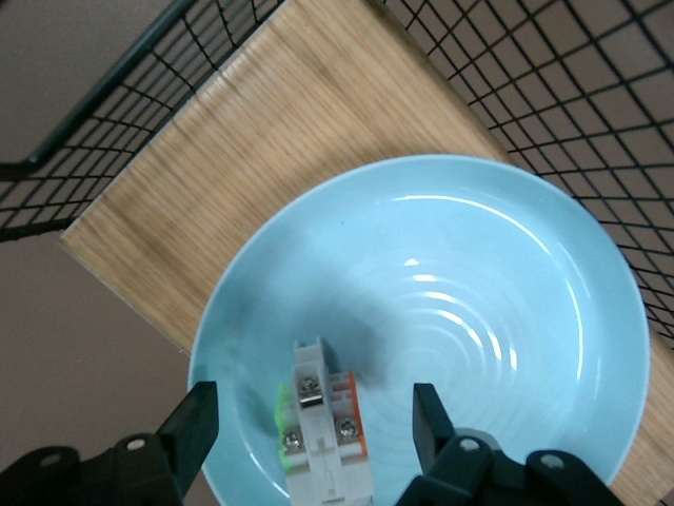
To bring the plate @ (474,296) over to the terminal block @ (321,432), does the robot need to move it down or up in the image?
Down.
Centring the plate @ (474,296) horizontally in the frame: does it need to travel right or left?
Left.
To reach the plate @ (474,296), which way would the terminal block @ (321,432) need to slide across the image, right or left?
Right.
